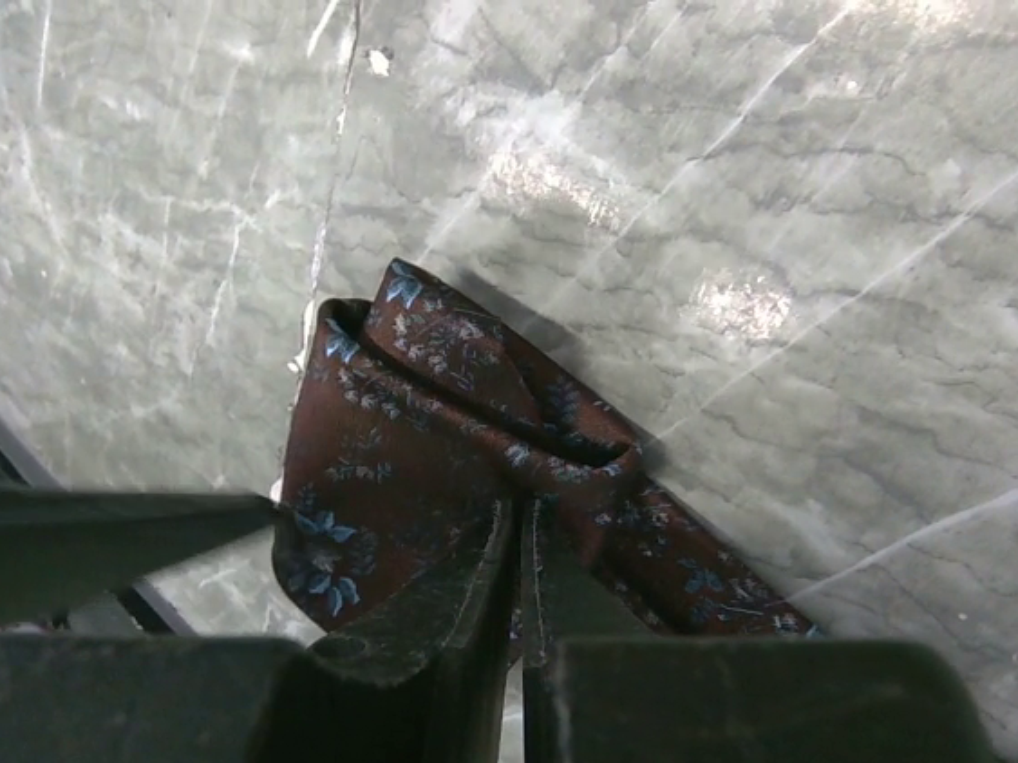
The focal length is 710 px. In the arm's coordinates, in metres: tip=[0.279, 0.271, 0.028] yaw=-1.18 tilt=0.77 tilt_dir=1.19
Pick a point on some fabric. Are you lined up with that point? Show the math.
Fabric: at (431, 414)
Going straight down, the gripper lands at: (561, 490)
Offset right in the picture ≈ -0.012 m
Offset up in the picture ≈ 0.024 m
Picture right, in the arm's axes = (cos(yaw), sin(yaw)) = (cos(-1.18), sin(-1.18)) = (0.381, -0.925)
Picture up, in the arm's axes = (-sin(yaw), cos(yaw)) = (0.925, 0.381)
Move = offset right × picture right + offset up × picture up = -0.012 × (0.381, -0.925) + 0.024 × (0.925, 0.381) = (0.018, 0.020) m
Goal = tip + move = (0.279, 0.271) + (0.018, 0.020) = (0.297, 0.291) m
Distance to move = √(0.018² + 0.020²) = 0.027 m
Lined up (within 0.02 m)? 0.027 ≥ 0.02, so no
